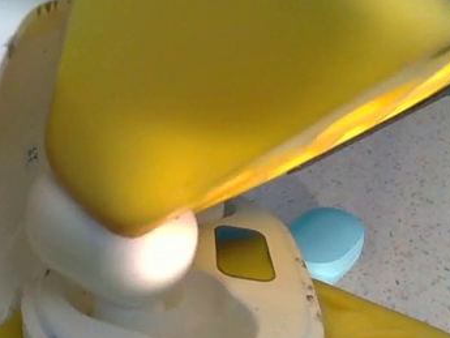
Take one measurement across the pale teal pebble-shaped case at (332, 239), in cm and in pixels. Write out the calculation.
Actual span ≈ 4.5 cm
Edge pixels: (317, 208), (347, 270)
Span in the image = √((347 - 317)² + (270 - 208)²) = 69 px
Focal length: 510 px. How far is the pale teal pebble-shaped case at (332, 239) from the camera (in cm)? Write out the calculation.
Depth = focal length · actual span / span in the image = 510 · 4.5 / 69 = 33.3 cm
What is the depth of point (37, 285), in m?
0.063
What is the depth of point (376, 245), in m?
0.336
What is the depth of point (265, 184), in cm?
40.7
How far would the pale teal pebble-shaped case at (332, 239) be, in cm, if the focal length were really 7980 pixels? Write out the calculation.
Depth = focal length · actual span / span in the image = 7980 · 4.5 / 69 = 520.4 cm
